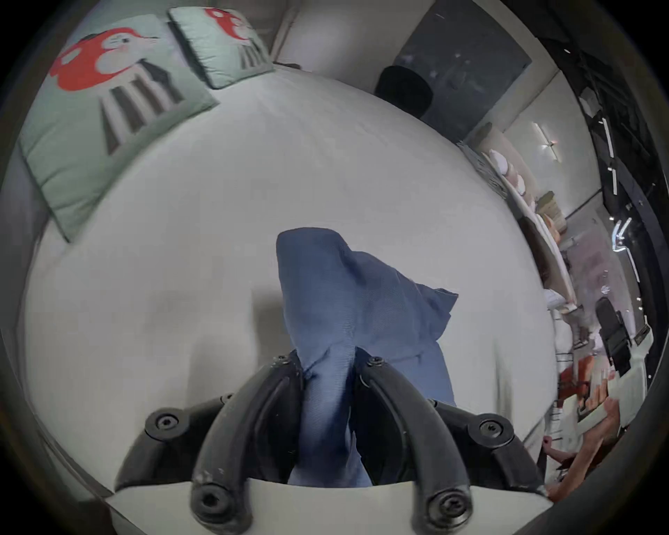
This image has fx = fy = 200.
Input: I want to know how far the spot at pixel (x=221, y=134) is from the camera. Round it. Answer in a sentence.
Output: The spot at pixel (x=221, y=134) lies at roughly 25 cm from the camera.
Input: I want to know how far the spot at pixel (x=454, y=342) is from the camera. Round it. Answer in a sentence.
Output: The spot at pixel (x=454, y=342) lies at roughly 23 cm from the camera.
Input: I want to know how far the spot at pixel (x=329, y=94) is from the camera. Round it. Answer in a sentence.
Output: The spot at pixel (x=329, y=94) lies at roughly 53 cm from the camera.
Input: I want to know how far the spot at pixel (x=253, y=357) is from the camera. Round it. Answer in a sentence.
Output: The spot at pixel (x=253, y=357) lies at roughly 15 cm from the camera.
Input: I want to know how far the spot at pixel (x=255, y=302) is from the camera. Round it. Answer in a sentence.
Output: The spot at pixel (x=255, y=302) lies at roughly 17 cm from the camera.
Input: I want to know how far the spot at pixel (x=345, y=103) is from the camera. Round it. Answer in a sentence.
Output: The spot at pixel (x=345, y=103) lies at roughly 52 cm from the camera.
